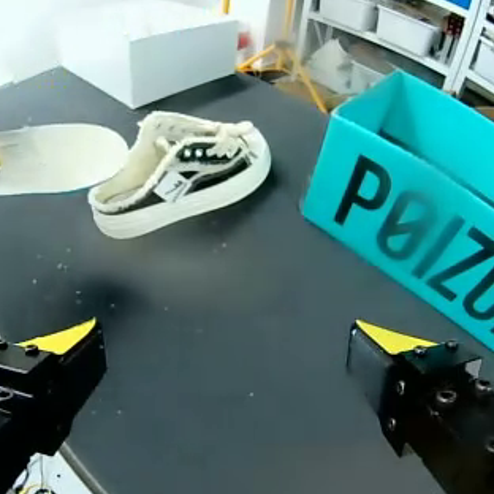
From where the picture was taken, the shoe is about 38.6 centimetres away.
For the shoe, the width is 14.0 centimetres.
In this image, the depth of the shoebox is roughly 29.9 centimetres.
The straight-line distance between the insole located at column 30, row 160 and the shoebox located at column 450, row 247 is 42.8 centimetres.
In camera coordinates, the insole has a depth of 26.7 centimetres.
